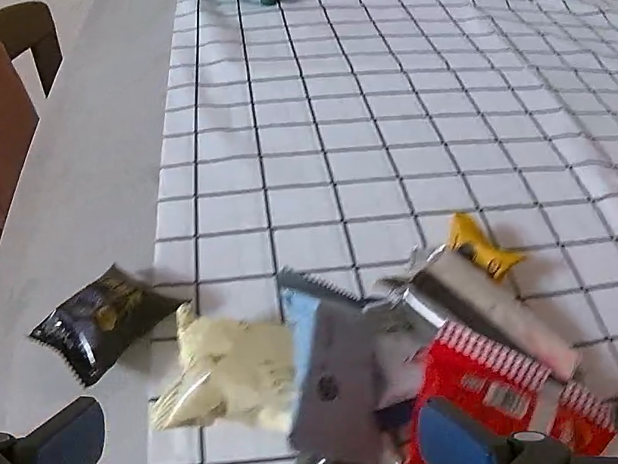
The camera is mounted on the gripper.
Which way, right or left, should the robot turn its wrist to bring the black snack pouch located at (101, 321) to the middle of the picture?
Left
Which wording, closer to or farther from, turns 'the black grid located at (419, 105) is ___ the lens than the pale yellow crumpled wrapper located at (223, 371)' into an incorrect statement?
Closer to
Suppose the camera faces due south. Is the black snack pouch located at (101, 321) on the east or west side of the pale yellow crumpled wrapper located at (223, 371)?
East
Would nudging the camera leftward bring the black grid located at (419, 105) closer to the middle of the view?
No
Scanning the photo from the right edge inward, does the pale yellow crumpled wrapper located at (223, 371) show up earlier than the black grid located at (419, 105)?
No
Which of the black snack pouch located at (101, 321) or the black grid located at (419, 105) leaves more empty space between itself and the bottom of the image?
The black grid
